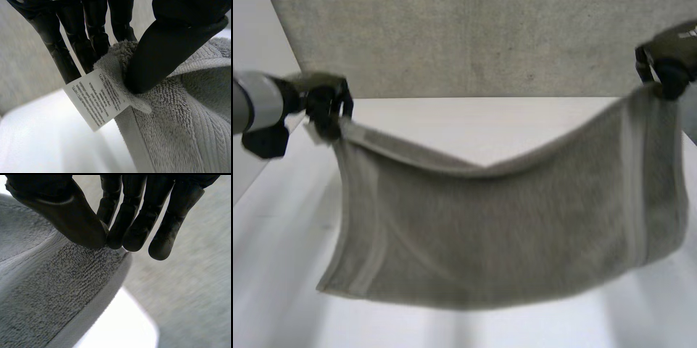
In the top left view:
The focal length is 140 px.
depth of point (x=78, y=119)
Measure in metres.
0.453 m

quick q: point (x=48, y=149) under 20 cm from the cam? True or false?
False

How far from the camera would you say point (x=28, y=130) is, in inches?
18.3 in

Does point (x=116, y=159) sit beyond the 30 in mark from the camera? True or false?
False

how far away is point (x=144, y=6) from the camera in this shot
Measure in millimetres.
654 mm

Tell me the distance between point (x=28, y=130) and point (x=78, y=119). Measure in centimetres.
17.6 cm

